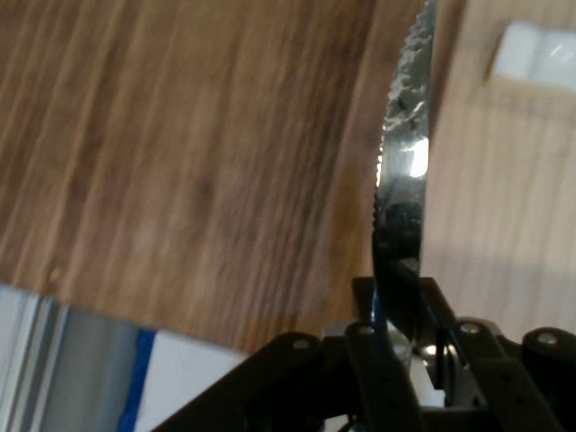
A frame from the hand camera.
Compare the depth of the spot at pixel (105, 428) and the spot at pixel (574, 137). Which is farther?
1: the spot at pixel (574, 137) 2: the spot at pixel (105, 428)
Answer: 2
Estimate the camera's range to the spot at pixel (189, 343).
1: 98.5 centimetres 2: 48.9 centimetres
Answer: 2
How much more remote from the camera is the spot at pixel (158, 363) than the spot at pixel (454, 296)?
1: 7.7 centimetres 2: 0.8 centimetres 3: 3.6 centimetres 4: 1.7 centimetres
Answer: 1
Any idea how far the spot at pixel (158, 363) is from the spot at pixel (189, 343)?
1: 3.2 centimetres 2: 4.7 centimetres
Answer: 1
